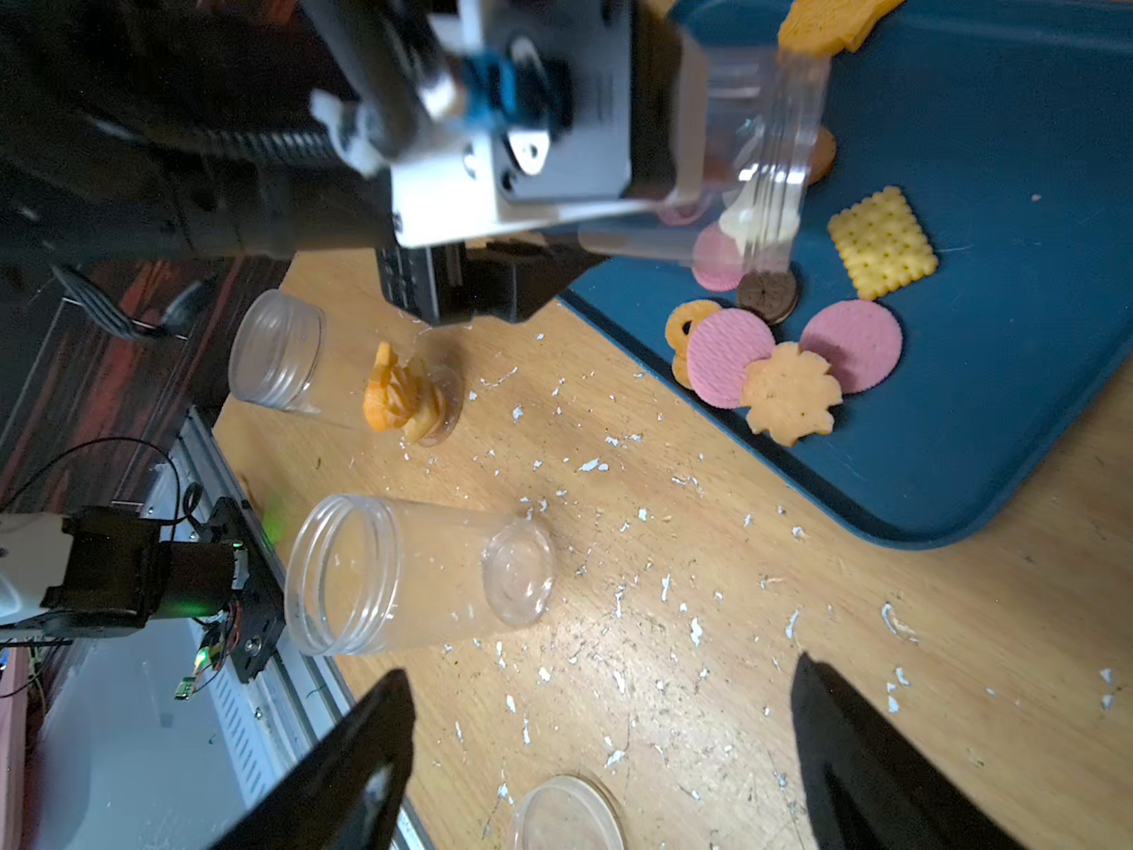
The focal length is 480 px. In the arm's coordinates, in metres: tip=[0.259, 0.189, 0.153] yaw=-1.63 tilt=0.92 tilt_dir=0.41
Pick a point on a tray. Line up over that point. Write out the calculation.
Tray: at (1085, 222)
Going straight down, the gripper lands at: (767, 640)
Error right in the image ≈ 0.138 m
Error up in the image ≈ 0.148 m
Image right, in the arm's axes = (cos(yaw), sin(yaw)) = (cos(-1.63), sin(-1.63)) = (-0.059, -0.998)
Image up, in the arm's axes = (-sin(yaw), cos(yaw)) = (0.998, -0.059)
Move = error right * image right + error up * image up = 0.138 * (-0.059, -0.998) + 0.148 * (0.998, -0.059) = (0.140, -0.146) m
New position = tip + move = (0.259, 0.189) + (0.140, -0.146) = (0.399, 0.043) m
Length of the move = sqrt(0.140^2 + (-0.146)^2) = 0.202 m
Lined up to begin with (within 0.02 m)? 0.202 >= 0.02, so no
